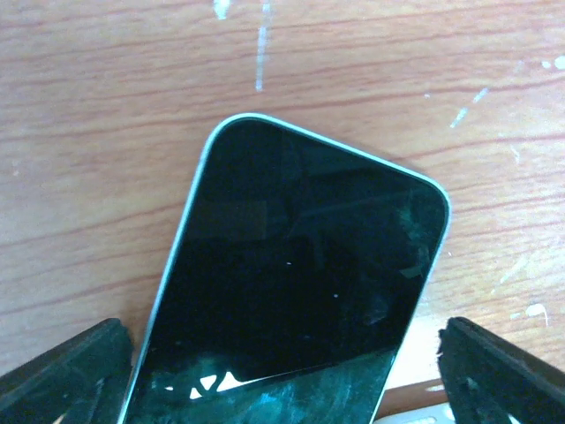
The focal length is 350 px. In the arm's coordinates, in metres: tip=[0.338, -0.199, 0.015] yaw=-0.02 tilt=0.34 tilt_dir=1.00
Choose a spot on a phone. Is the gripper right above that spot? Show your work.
Phone: at (309, 238)
Spot straight below the gripper: (281, 330)
Error right in the picture ≈ 0.008 m
Error up in the picture ≈ 0.027 m
Picture right, in the arm's axes = (cos(yaw), sin(yaw)) = (cos(-0.02), sin(-0.02)) = (1.000, -0.020)
Picture up, in the arm's axes = (-sin(yaw), cos(yaw)) = (0.020, 1.000)
Move = error right × picture right + error up × picture up = 0.008 × (1.000, -0.020) + 0.027 × (0.020, 1.000) = (0.009, 0.027) m
Goal = tip + move = (0.338, -0.199) + (0.009, 0.027) = (0.347, -0.172) m
Length of the move = √(0.009² + 0.027²) = 0.028 m
Lined up (within 0.02 m)? 0.028 ≥ 0.02, so no
